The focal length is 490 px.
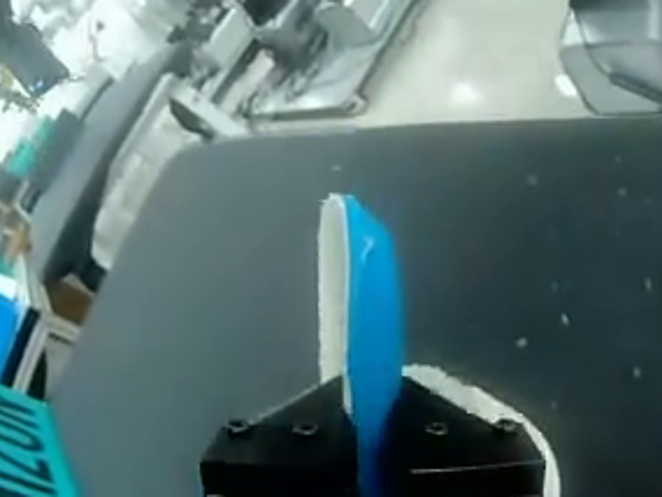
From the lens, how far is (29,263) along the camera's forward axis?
1.473 meters

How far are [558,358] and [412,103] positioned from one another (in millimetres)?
1523

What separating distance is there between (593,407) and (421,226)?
0.129 m

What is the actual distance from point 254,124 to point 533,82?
4.781 feet

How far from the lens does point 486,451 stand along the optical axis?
82 millimetres

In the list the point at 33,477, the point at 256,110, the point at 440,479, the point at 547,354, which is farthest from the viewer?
the point at 256,110

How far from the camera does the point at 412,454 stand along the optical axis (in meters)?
0.083

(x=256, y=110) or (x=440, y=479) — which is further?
(x=256, y=110)

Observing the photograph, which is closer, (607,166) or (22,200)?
(607,166)

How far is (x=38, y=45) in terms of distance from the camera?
0.593 feet

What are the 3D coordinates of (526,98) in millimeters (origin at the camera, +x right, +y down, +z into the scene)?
(535, -408, 1232)

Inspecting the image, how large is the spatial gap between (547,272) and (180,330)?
286 mm

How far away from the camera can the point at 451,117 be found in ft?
4.630

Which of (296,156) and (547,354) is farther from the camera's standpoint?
(296,156)

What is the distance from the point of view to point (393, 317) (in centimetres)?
11.0

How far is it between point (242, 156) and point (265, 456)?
39.4 centimetres

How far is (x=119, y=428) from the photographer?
0.376 metres

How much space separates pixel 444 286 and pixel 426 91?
57.84 inches

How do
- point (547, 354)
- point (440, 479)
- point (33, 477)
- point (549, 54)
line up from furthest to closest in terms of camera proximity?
point (549, 54) → point (33, 477) → point (547, 354) → point (440, 479)

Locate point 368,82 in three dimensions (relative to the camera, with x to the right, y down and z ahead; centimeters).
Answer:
(14.1, -64.9, 184.6)

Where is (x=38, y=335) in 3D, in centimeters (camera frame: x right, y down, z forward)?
(-74.8, 23.5, 108.3)

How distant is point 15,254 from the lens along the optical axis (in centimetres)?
177.4

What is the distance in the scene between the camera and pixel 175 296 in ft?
1.336
